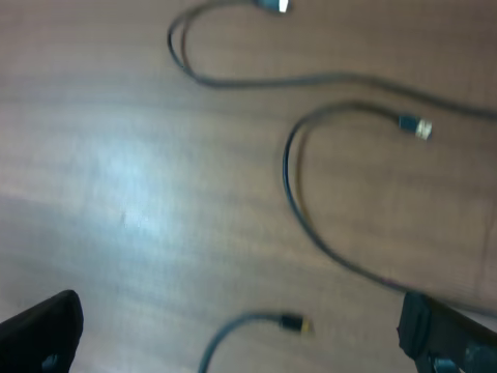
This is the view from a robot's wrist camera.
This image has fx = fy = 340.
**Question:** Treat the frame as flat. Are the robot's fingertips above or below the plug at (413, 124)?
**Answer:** Below

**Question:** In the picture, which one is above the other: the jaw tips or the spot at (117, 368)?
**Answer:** The jaw tips

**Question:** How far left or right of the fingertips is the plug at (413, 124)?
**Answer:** 174 millimeters right

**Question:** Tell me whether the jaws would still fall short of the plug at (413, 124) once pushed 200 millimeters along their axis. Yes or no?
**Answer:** Yes

